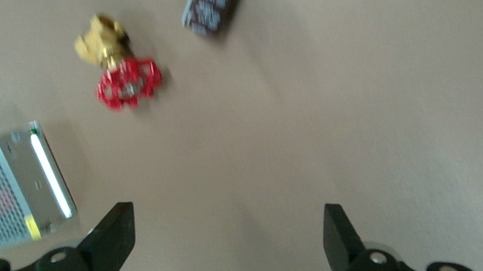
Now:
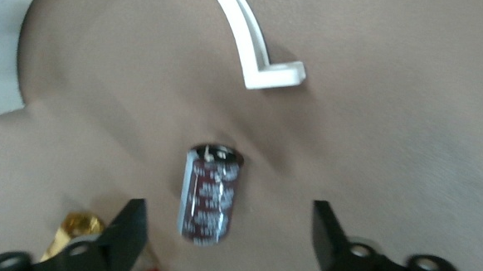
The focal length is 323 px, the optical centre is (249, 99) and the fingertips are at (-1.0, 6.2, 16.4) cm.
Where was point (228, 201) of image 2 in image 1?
[222, 0]
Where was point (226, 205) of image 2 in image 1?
[220, 4]
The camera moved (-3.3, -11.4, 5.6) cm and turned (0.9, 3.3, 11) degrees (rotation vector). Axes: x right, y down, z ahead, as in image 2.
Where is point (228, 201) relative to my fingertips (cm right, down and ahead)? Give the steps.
In image 1: (222, 0)
Lens distortion: small
With the camera's turn undone = (222, 0) rotated by (-0.9, -3.3, -11) degrees = (185, 13)
Parallax in y = 13 - 201 = -188 px
Pixels from centre = 13 - 99 = -86 px
Depth = (focal length × move down - pixels from centre × move ahead) / parallax = (323 × (-11.4) - (-86) × 5.6) / (-188) = (-3682.2 - (-481.6)) / (-188) = -3200.6 / (-188) = 17.0 cm
Right of the camera = (x - centre x) × depth / focal length = (228 - 249) × 17.0 / 323 = -1.1 cm
Down from the camera = (y - centre y) × depth / focal length = (201 - 99) × 17.0 / 323 = 5.4 cm
From the fingertips = (right, down, depth) - fingertips = (-1.1, 5.4, 17.0) - (-1.0, 6.2, 16.4) = (-0.1, -0.8, 0.6) cm
Would the fingertips close on that exact spot? maybe
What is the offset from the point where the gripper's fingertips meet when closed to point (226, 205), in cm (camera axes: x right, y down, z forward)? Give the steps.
In image 1: (220, 4)
Lens distortion: small
With the camera's turn undone = (220, 4) rotated by (-0.9, -3.3, -11) degrees = (184, 18)
Parallax in y = 18 - 205 = -187 px
Pixels from centre = 18 - 99 = -81 px
Depth = (focal length × move down - pixels from centre × move ahead) / parallax = (323 × (-11.4) - (-81) × 5.6) / (-187) = (-3682.2 - (-453.6)) / (-187) = -3228.6 / (-187) = 17.3 cm
Right of the camera = (x - centre x) × depth / focal length = (226 - 249) × 17.3 / 323 = -1.2 cm
Down from the camera = (y - centre y) × depth / focal length = (205 - 99) × 17.3 / 323 = 5.7 cm
From the fingertips = (right, down, depth) - fingertips = (-1.2, 5.7, 17.3) - (-1.0, 6.2, 16.4) = (-0.2, -0.5, 0.9) cm
Would the fingertips close on that exact spot? maybe
